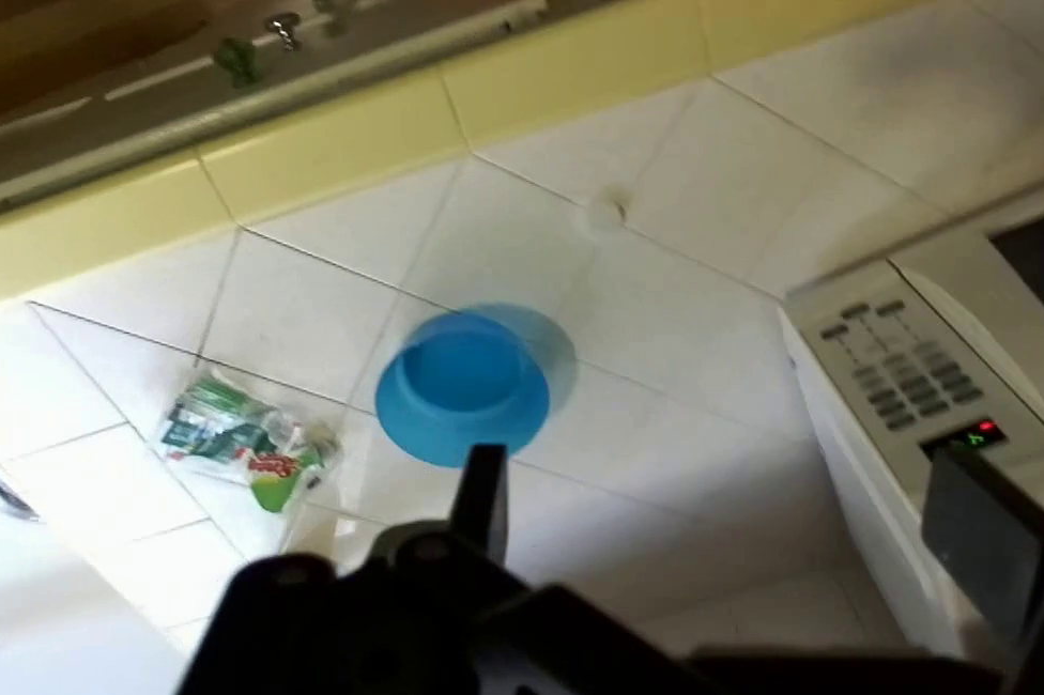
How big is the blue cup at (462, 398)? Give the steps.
True span ≈ 11.9 cm
Endpoints: (417, 458), (512, 333)
Span in the image = sqrt((512 - 417)^2 + (458 - 333)^2) = 157 px
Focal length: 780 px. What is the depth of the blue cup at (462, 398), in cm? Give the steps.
Depth = focal length * true span / span in the image = 780 * 11.9 / 157 = 59.1 cm
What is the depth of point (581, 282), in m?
0.555
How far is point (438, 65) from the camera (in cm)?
46.0
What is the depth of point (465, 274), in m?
0.541
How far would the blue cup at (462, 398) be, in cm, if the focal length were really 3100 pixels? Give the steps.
Depth = focal length * true span / span in the image = 3100 * 11.9 / 157 = 235.0 cm
